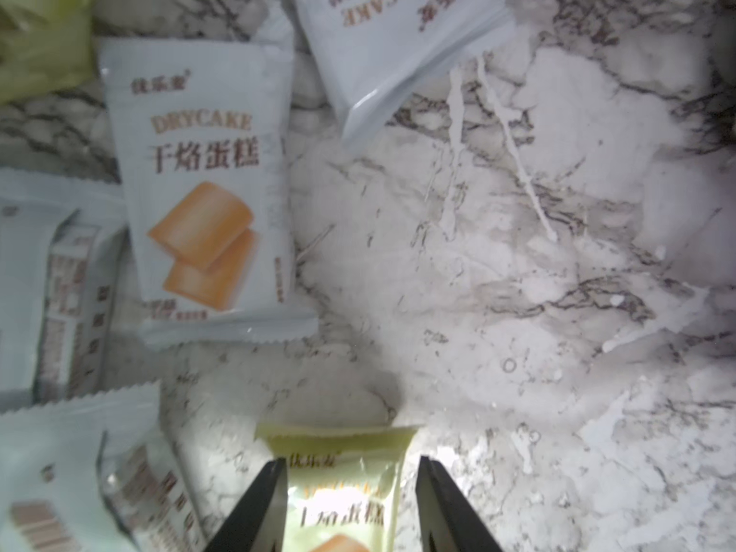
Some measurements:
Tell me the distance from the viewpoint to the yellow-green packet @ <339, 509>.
I'd estimate 4.1 inches.

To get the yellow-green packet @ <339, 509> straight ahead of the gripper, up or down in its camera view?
I'd say down.

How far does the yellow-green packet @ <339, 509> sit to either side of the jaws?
Approximately 0.1 inches left.

